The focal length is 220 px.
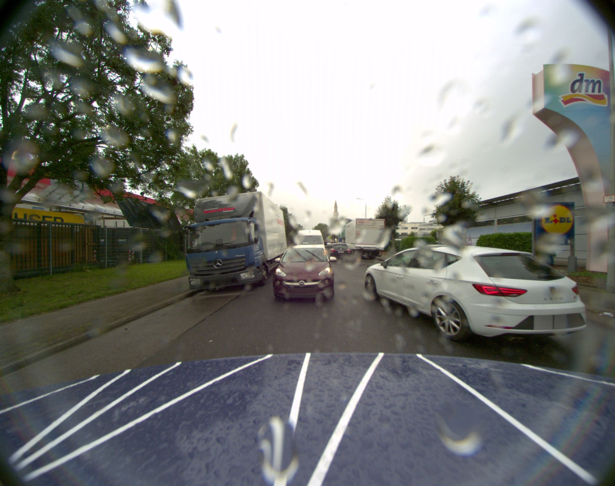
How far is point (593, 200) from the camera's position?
29.3ft

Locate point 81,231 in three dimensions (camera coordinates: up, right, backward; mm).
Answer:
(747, -11995, -11372)

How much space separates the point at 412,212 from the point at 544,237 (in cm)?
1972

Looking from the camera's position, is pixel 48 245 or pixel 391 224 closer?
pixel 48 245

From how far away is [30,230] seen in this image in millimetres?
9420

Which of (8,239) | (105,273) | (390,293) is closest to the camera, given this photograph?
(390,293)

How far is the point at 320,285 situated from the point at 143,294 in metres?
6.75

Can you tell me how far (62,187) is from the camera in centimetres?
919

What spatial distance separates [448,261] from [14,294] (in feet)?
37.3

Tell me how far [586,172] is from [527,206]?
30.0 feet

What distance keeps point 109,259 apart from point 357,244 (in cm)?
1820

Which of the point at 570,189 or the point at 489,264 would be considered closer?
the point at 489,264

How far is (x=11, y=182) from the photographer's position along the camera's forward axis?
6076 millimetres

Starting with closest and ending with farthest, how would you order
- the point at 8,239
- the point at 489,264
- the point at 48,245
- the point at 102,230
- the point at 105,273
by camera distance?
the point at 489,264, the point at 8,239, the point at 48,245, the point at 105,273, the point at 102,230

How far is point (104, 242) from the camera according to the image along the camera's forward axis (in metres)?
14.6

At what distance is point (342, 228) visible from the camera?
5514 centimetres

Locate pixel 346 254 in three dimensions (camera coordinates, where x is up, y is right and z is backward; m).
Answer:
(-0.74, 3.05, -17.45)

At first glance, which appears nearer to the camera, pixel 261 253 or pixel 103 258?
pixel 261 253

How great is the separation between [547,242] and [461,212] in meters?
7.20

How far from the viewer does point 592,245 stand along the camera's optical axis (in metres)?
9.04

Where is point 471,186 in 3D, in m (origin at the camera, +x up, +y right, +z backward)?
(4.24, 11.74, -15.62)

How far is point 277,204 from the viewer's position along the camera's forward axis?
4140cm

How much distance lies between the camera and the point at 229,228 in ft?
26.7
